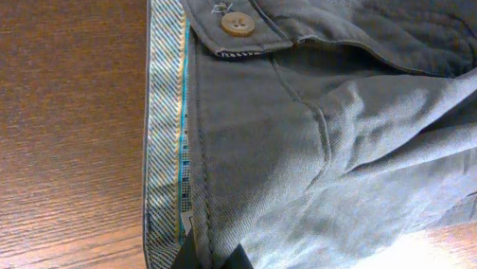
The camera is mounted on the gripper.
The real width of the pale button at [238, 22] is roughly 2 cm.
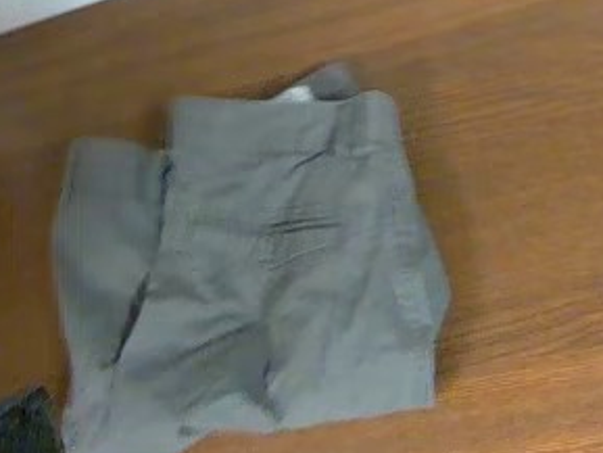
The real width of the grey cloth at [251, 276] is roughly 26 cm.
